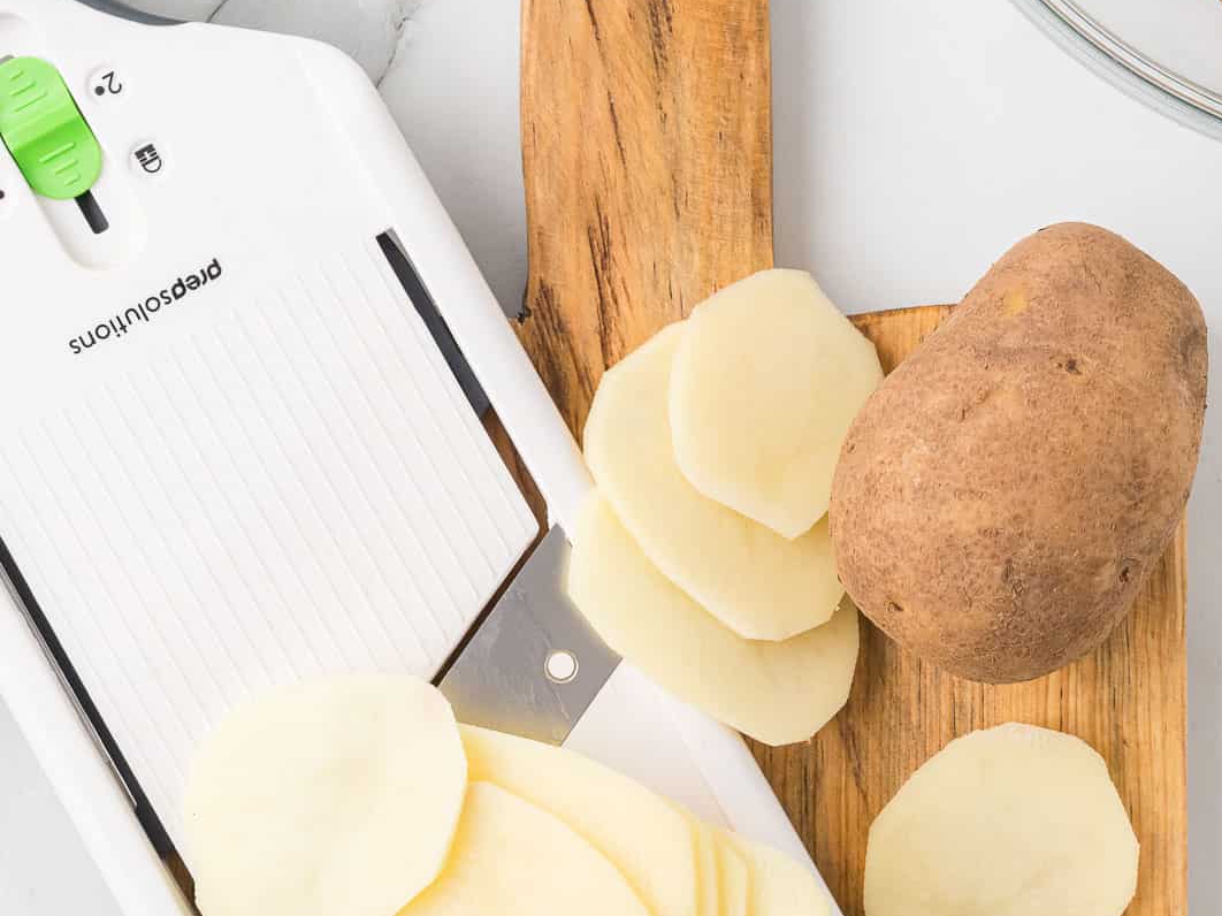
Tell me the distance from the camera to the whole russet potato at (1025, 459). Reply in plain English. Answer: Depth: 53.5 centimetres.
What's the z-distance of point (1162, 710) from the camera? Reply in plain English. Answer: Depth: 60.2 centimetres.
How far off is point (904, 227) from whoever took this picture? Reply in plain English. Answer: Looks like 63.4 centimetres.
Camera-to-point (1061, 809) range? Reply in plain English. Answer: Somewhere near 59.4 centimetres.
